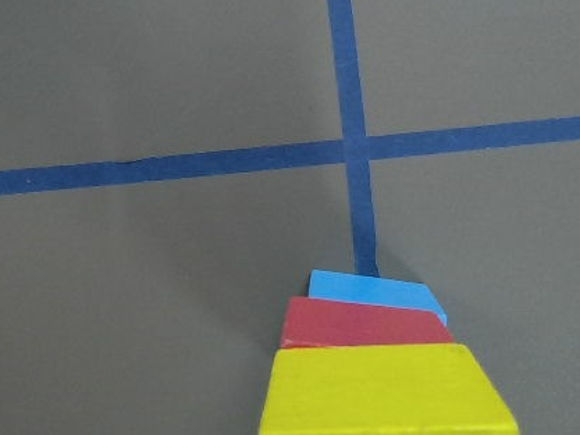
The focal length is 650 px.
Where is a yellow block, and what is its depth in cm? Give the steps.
Location: (397, 406)
Opposite edges: (266, 406), (505, 406)
Span in the image = 505 - 266 = 239 px
True span ~ 5.2 cm
Depth = focal length * true span / span in the image = 650 * 5.2 / 239 = 14.1 cm
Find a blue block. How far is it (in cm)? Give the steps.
Location: (328, 285)
Opposite edges: (310, 279), (438, 305)
Span in the image = sqrt((438 - 310)**2 + (305 - 279)**2) = 131 px
True span ~ 5.2 cm
Depth = focal length * true span / span in the image = 650 * 5.2 / 131 = 25.8 cm
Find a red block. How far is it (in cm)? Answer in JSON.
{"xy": [316, 323], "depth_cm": 20.5}
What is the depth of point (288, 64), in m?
0.271
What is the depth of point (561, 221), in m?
0.275
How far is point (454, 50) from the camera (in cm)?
27.3
